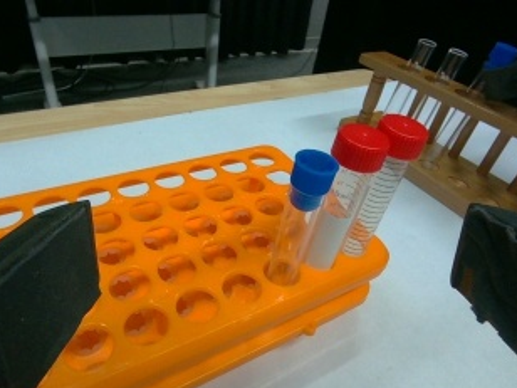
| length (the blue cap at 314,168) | 2.3 centimetres. |
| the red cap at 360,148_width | 2.0 centimetres. |
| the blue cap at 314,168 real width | 1.5 centimetres. |
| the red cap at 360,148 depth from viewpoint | 13.6 centimetres. |
